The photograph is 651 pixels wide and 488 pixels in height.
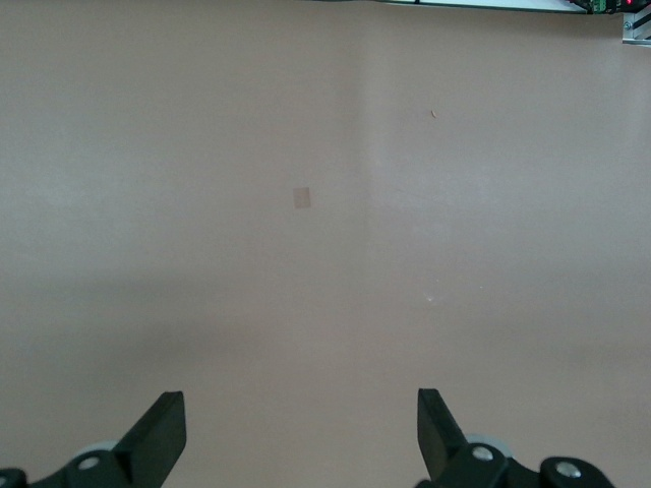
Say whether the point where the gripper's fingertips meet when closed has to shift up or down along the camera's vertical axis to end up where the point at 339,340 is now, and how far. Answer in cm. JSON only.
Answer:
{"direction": "down", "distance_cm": 7.6}

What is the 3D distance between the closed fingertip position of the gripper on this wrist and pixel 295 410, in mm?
471

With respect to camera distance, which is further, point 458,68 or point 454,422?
point 458,68

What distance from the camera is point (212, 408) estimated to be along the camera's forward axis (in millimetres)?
586

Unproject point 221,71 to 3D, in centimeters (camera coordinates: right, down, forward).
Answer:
(-15.2, -24.9, 55.3)

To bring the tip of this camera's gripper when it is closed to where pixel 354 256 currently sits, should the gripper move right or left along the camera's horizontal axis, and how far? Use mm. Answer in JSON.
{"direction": "right", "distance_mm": 49}

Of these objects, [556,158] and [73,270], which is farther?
[556,158]

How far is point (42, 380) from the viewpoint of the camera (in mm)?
563

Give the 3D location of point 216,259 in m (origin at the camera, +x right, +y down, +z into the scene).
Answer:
(-0.163, 0.016, 0.571)

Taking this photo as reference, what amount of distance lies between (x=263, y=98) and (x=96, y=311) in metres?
0.390

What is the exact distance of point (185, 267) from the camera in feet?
1.866

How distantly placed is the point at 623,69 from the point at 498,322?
432mm

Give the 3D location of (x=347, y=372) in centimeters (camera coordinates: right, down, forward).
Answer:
(2.8, 18.9, 59.9)

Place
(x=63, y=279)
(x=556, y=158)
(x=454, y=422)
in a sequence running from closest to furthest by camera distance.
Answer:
(x=454, y=422) → (x=63, y=279) → (x=556, y=158)

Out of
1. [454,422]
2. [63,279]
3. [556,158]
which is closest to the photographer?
[454,422]

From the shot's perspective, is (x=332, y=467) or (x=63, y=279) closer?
(x=63, y=279)

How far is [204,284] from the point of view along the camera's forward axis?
573 mm

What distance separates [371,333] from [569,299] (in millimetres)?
319

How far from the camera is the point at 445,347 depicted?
0.608 meters

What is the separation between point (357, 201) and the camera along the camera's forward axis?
1.908 feet

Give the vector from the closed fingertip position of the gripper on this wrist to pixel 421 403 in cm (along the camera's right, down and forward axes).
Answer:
(4.4, -0.6, -2.1)

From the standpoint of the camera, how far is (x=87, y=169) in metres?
0.548

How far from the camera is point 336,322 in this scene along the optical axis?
1.942 ft

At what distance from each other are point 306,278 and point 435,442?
1.529 ft

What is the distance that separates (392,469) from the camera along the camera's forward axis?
0.616 metres

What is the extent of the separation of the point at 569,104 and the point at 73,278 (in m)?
0.777

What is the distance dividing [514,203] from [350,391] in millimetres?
382
